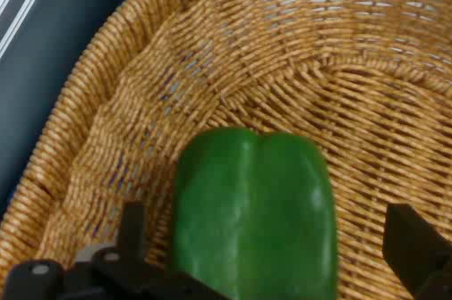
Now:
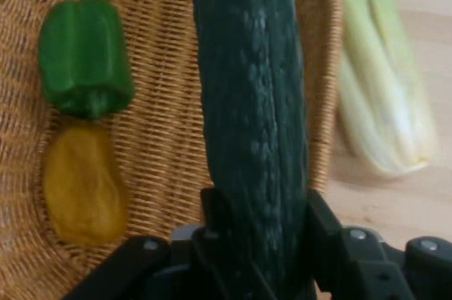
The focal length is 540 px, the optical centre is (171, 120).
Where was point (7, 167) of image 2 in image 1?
out of view
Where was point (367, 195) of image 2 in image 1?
out of view
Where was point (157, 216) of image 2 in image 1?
out of view
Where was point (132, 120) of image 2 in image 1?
out of view
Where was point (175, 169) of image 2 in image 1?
out of view
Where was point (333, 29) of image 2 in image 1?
out of view
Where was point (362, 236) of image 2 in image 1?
out of view
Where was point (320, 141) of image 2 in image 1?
out of view
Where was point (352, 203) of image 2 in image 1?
out of view
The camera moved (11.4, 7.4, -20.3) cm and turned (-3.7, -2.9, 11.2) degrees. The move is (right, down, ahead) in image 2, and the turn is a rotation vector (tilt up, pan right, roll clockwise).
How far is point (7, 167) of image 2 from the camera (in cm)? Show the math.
Same point in image 1: out of view, so can't triangulate
Estimated depth ~ 43.1 cm
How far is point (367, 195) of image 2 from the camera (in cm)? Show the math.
Same point in image 1: out of view, so can't triangulate
Estimated depth ~ 40.5 cm
